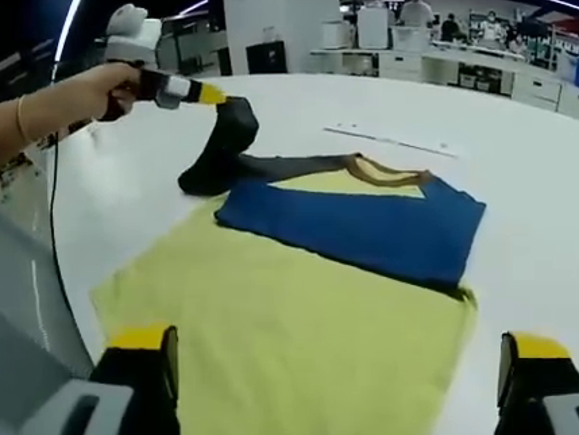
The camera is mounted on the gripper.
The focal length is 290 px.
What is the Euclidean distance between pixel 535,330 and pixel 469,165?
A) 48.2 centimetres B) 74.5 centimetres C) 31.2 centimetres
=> C
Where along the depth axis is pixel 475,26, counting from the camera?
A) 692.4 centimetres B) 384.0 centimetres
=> B
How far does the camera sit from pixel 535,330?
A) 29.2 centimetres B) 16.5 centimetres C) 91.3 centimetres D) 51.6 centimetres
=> B
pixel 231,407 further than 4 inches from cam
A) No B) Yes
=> B
